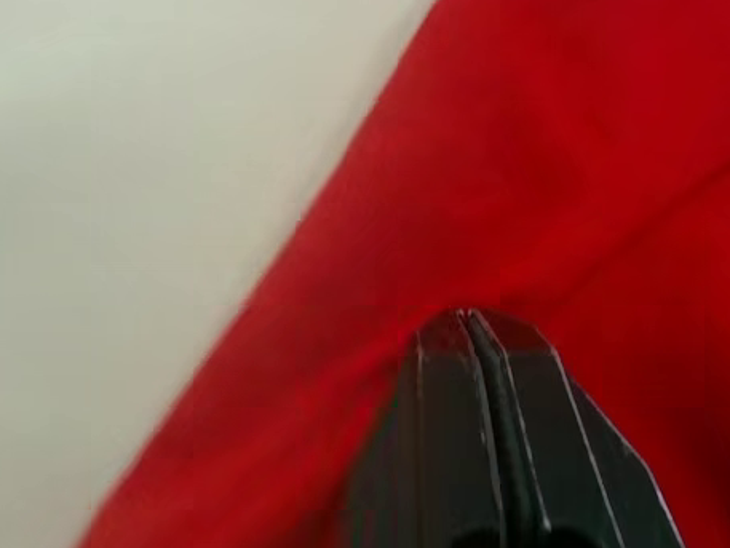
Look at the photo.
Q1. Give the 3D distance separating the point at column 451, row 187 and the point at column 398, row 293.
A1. about 18mm

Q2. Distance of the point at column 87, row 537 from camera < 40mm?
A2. nope

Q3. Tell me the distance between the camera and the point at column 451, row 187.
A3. about 97mm

